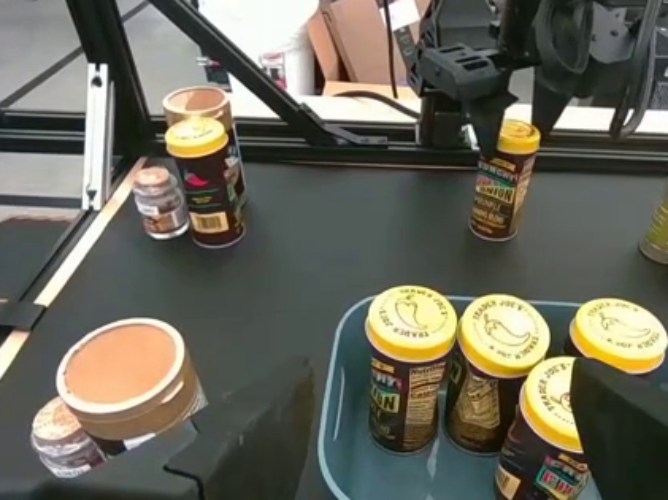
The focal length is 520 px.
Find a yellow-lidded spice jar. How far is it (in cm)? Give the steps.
Location: (413, 315)
Edge pixels: (372, 369), (445, 369)
Apparent size = 445 - 372 = 73 px
True size ≈ 4.1 cm
Distance from the camera = focal length · true size / apparent size = 520 · 4.1 / 73 = 29.2 cm
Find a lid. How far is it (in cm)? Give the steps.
Location: (503, 337)
Edge pixels: (464, 316), (545, 356)
Apparent size = √((545 - 464)² + (356 - 316)²) = 90 px
True size ≈ 4.8 cm
Distance from the camera = focal length · true size / apparent size = 520 · 4.8 / 90 = 27.7 cm
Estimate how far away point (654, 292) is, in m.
0.46
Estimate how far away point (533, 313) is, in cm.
29.2
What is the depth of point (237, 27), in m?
1.89
